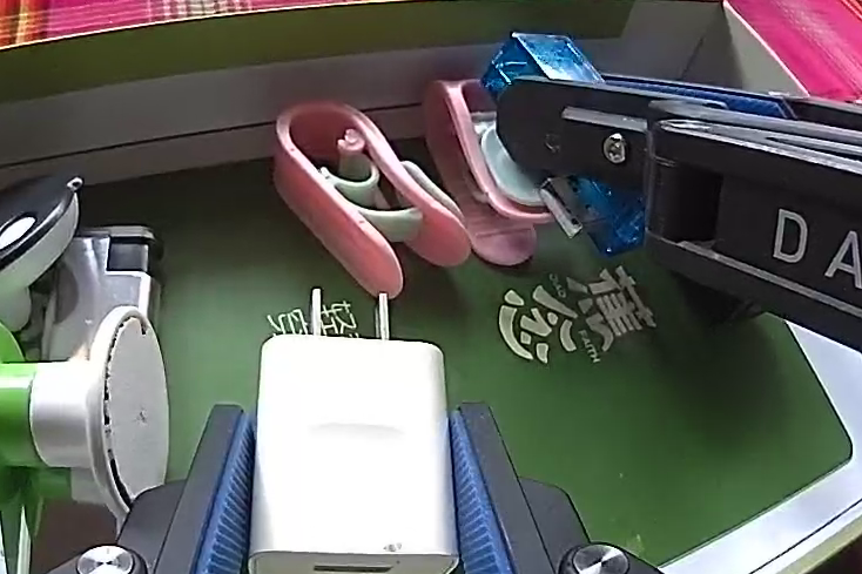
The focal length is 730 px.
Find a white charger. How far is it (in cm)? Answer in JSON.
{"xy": [350, 504], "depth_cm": 10.5}
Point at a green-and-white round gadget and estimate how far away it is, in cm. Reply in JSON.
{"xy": [18, 434], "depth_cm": 10.0}
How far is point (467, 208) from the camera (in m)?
0.163
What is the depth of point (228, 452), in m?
0.107
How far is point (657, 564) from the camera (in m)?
0.124
